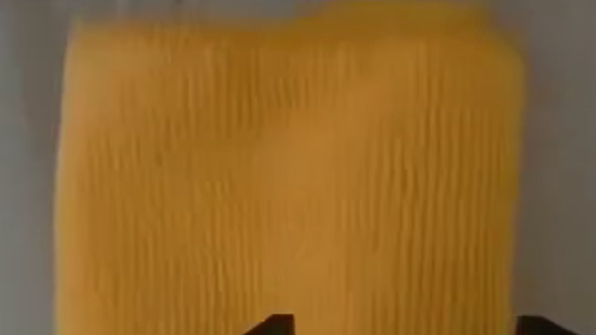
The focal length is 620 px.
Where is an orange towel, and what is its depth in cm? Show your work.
Pixel: (286, 181)
Edge pixels: (58, 273), (509, 297)
Span in pixels = √((509 − 58)² + (297 − 273)²) = 452 px
Actual span ≈ 9.2 cm
Distance from the camera = focal length × actual span / span in pixels = 620 × 9.2 / 452 = 12.6 cm
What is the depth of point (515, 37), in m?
0.151
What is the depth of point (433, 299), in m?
0.114
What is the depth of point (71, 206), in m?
0.126
